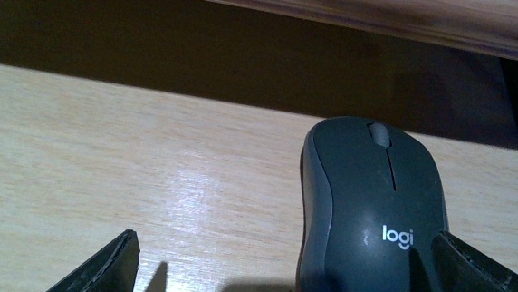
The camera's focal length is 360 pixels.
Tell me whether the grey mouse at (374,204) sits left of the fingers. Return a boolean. False
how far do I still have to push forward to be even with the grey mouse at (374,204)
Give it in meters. About 0.03 meters
